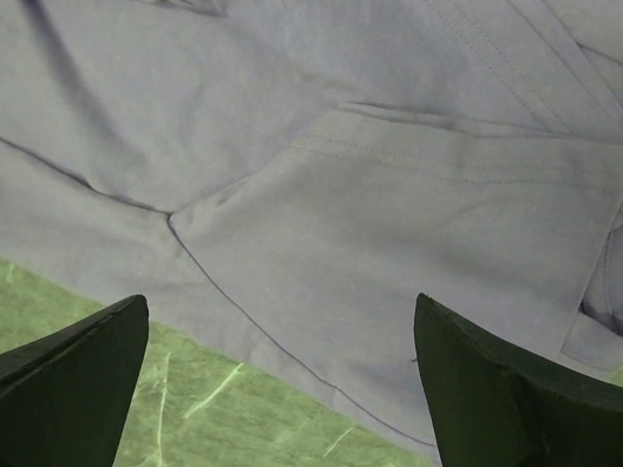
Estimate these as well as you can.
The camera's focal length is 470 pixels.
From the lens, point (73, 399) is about 10 centimetres away.
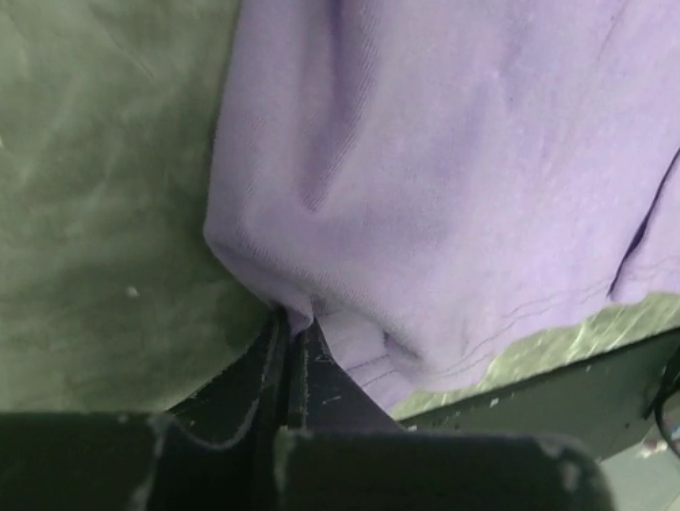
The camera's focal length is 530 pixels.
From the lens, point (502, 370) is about 25 centimetres away.
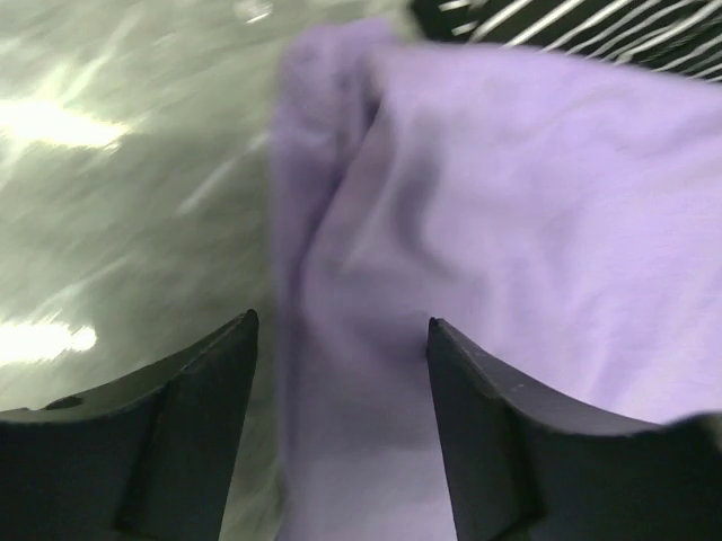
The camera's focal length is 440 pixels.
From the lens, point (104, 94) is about 12 centimetres away.
